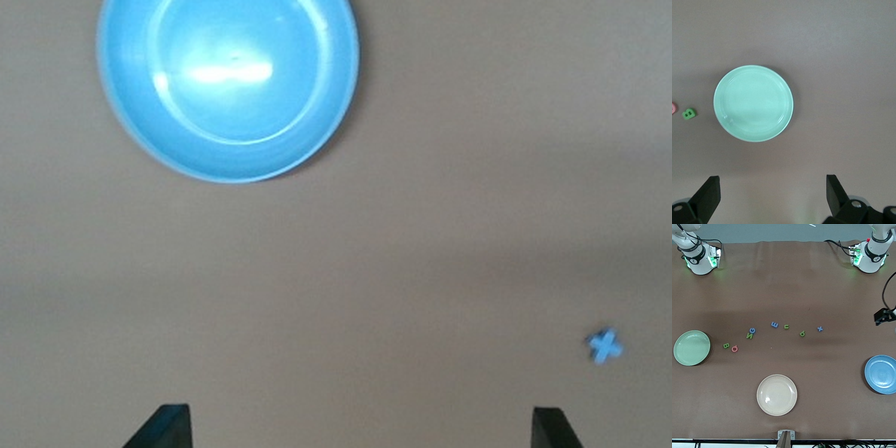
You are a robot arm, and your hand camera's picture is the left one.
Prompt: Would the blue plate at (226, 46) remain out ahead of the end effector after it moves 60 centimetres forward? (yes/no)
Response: No.

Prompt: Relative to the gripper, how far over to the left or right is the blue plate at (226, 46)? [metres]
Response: 0.128 metres left.

